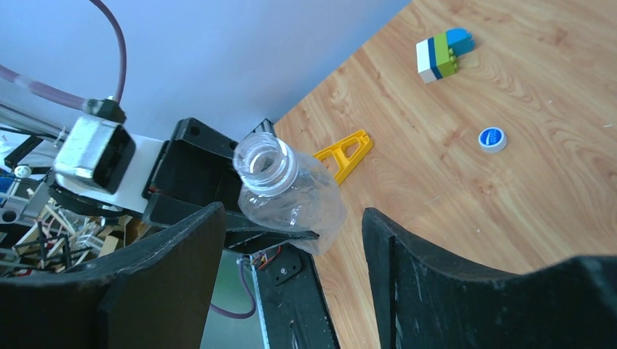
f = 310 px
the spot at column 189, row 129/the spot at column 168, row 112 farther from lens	The spot at column 168, row 112.
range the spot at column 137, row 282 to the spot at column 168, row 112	68.9 cm.
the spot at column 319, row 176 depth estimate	20.5 cm.
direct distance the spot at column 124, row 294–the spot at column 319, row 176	14.8 cm.
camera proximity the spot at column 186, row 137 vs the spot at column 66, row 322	The spot at column 66, row 322.
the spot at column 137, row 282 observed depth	7.3 cm.
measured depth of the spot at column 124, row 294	6.8 cm.
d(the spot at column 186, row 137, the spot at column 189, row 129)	0.7 cm.
